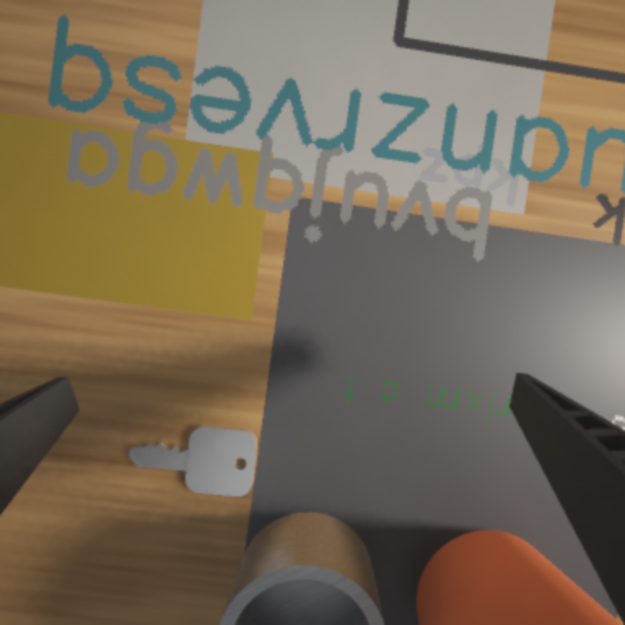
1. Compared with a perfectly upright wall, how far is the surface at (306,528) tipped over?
1 deg.
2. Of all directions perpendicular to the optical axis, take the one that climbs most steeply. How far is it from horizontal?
2 deg.
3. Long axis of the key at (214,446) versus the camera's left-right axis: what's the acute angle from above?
6 deg.
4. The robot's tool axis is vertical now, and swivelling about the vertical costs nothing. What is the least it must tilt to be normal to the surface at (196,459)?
2 deg.
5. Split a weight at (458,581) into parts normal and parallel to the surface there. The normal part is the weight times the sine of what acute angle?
7 deg.
